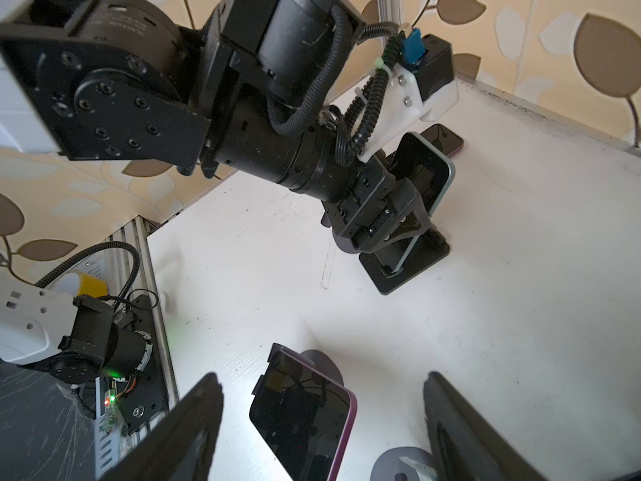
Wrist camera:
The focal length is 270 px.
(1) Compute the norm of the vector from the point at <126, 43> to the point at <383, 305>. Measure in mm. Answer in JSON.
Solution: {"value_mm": 347}
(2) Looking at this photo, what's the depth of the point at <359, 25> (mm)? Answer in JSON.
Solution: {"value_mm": 141}
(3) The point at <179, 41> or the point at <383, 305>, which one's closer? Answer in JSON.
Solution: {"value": "point at <179, 41>"}
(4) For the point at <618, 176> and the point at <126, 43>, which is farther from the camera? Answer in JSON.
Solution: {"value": "point at <618, 176>"}
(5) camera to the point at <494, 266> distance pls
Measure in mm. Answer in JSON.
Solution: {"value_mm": 353}
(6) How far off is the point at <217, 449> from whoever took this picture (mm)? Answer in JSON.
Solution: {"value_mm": 349}
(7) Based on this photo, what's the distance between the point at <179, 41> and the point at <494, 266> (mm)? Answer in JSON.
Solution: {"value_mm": 393}
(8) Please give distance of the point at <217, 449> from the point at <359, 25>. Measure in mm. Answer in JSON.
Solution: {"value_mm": 439}
